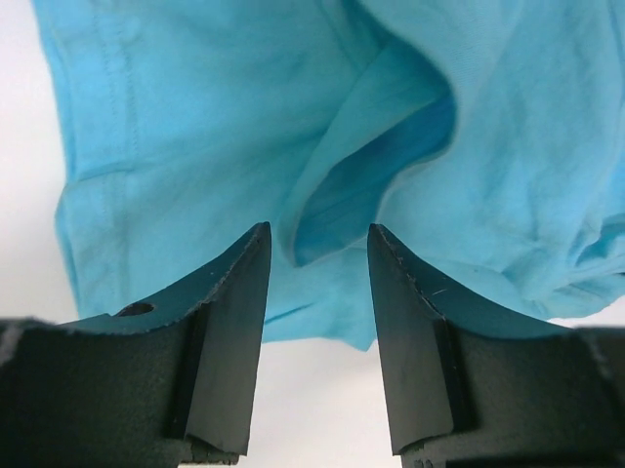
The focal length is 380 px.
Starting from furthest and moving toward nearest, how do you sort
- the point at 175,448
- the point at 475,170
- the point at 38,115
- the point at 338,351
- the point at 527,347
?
the point at 338,351
the point at 475,170
the point at 38,115
the point at 175,448
the point at 527,347

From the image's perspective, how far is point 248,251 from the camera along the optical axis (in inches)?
4.70

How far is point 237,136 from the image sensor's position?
0.477 ft

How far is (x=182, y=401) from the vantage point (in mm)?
62

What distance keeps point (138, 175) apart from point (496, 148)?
14.6 cm

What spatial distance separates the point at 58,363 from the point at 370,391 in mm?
211

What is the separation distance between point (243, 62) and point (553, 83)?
0.399 ft

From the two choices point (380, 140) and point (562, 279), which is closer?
point (380, 140)

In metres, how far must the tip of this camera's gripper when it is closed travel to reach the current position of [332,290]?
0.040

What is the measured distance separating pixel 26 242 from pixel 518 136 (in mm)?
205

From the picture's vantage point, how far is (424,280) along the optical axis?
0.094 m

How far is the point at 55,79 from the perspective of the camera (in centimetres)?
12.8

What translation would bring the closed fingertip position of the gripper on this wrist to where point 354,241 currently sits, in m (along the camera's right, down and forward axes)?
(0.017, -0.015, 0.013)

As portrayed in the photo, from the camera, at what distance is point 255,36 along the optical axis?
13.3 centimetres

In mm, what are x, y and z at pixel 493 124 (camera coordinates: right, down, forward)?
(74, -47, 159)

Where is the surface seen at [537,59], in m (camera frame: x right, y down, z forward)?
(0.087, -0.070, 0.148)

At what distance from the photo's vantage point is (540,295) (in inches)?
7.26

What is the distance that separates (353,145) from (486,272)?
0.338 feet

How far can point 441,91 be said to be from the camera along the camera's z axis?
12.7 cm

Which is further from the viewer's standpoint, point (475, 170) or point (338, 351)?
point (338, 351)

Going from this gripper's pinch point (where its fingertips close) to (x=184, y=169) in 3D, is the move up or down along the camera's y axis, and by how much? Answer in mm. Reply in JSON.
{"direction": "up", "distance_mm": 43}

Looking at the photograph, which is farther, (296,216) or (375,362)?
(375,362)

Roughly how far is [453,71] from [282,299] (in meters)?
0.122

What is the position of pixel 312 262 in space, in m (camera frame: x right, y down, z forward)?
(-0.002, 0.011, 0.165)

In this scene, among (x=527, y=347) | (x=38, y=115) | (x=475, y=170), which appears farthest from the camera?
(x=475, y=170)

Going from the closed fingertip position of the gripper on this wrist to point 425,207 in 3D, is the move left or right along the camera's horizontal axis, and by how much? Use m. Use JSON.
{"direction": "right", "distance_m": 0.050}

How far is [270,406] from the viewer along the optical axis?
0.695 ft
